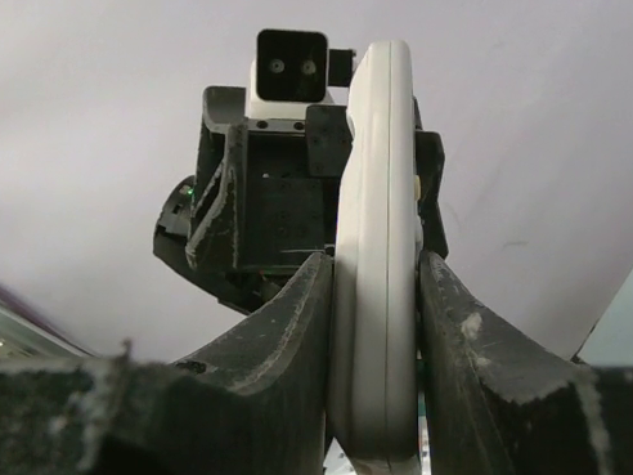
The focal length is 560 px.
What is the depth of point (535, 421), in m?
0.045
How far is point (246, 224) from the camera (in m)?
0.248
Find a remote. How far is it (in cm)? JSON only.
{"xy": [377, 216], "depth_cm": 13.6}
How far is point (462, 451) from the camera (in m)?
0.072
